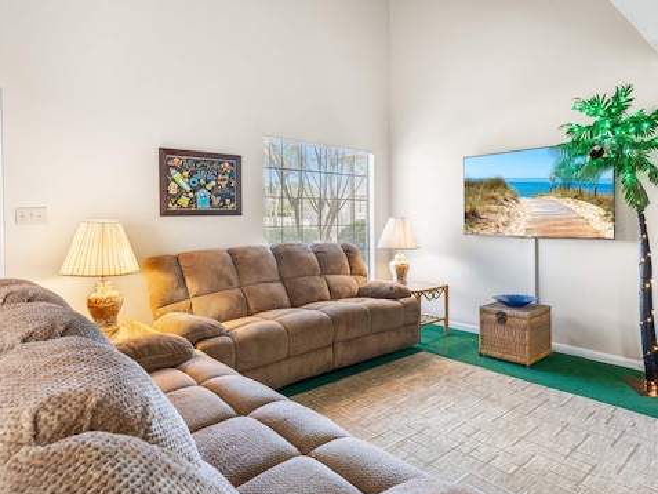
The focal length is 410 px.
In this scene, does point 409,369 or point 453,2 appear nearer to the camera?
point 409,369

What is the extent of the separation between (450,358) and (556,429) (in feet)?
4.20

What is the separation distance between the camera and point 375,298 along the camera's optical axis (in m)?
3.80

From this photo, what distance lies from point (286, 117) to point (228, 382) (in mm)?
2867

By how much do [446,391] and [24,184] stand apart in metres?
3.18

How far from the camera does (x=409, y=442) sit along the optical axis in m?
2.29

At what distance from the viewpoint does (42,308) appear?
4.37 ft

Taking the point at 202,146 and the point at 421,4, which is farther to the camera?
the point at 421,4

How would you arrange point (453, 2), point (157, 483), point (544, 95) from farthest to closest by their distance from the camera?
point (453, 2), point (544, 95), point (157, 483)

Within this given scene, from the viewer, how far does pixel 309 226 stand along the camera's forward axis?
14.7 ft

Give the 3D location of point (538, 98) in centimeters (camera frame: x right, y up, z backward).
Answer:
(193, 137, -357)

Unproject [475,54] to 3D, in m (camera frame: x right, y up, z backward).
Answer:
(1.51, 1.98, -4.03)

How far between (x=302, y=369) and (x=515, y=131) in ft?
9.44

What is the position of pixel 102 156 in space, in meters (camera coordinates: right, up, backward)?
(-1.65, 0.68, -3.22)

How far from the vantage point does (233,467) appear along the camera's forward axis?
1306 millimetres

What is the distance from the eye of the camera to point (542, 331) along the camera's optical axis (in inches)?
133

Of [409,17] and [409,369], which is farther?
[409,17]

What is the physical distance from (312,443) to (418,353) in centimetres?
245

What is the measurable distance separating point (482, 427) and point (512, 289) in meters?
1.85

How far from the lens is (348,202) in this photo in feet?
15.8

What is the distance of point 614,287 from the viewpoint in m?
3.22

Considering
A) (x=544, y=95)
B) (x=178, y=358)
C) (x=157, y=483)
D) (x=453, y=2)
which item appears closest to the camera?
(x=157, y=483)

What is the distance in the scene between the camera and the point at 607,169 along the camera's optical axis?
283 centimetres
